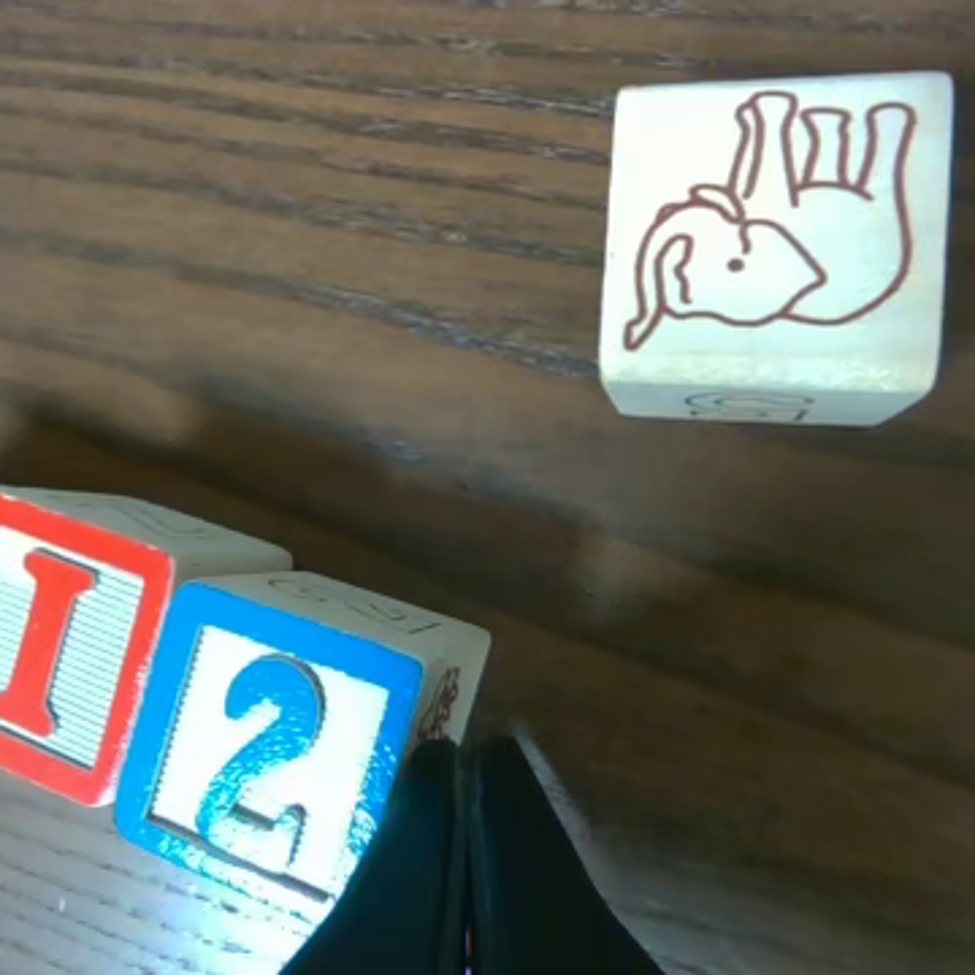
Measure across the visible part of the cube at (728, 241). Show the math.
Physical span ~ 2.9 cm
Endpoints: (607, 236), (943, 252)
Span in pixels = sqrt((943 - 607)**2 + (252 - 236)**2) = 336 px
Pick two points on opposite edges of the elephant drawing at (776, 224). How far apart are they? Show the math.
Physical span ~ 2.2 cm
Endpoints: (653, 219), (907, 230)
Span in pixels = sqrt((907 - 653)**2 + (230 - 219)**2) = 254 px
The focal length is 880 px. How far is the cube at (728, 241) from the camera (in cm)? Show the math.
Depth = focal length * physical span / span in pixels = 880 * 2.9 / 336 = 7.6 cm
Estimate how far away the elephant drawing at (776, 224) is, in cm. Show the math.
Depth = focal length * physical span / span in pixels = 880 * 2.2 / 254 = 7.6 cm
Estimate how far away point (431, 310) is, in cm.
12.1
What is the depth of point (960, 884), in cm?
9.9
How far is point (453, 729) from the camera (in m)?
0.11
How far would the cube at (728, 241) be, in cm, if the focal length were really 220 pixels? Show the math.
Depth = focal length * physical span / span in pixels = 220 * 2.9 / 336 = 1.9 cm
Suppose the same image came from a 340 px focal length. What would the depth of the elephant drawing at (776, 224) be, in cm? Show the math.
Depth = focal length * physical span / span in pixels = 340 * 2.2 / 254 = 2.9 cm
